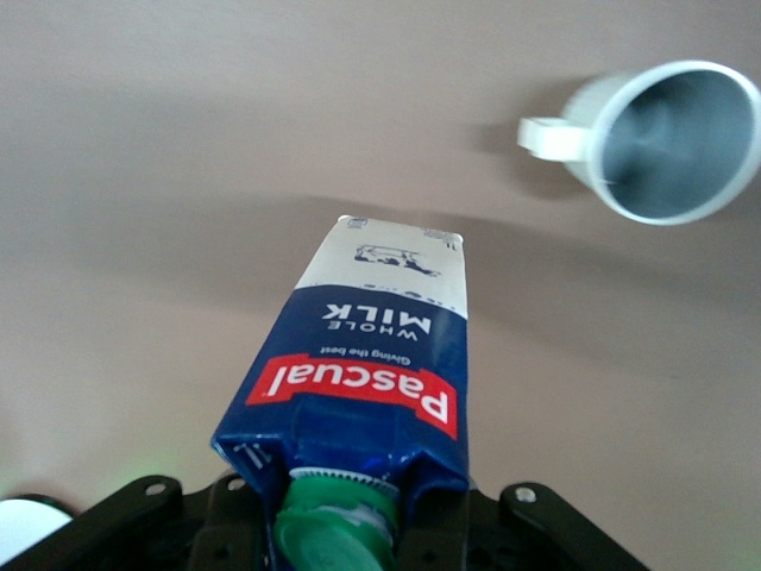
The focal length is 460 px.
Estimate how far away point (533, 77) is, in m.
0.316
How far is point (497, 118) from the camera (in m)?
0.329
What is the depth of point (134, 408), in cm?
48.5
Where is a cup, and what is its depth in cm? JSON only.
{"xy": [661, 139], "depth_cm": 31.6}
